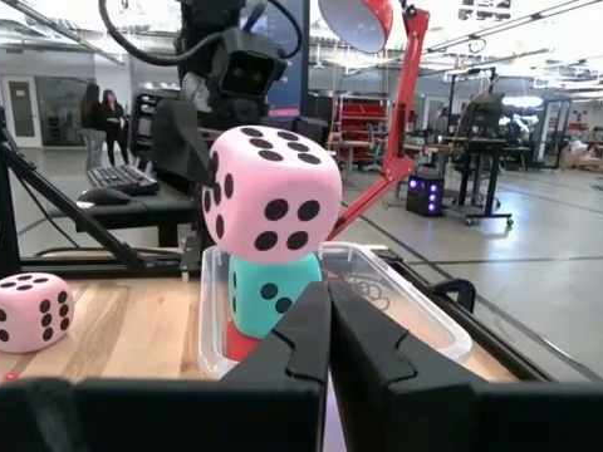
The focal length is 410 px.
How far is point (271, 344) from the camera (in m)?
0.070
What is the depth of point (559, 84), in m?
5.822
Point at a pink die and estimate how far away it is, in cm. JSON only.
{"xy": [271, 200], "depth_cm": 26.7}
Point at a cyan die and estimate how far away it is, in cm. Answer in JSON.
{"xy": [266, 284], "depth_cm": 37.7}
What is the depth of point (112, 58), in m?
5.334
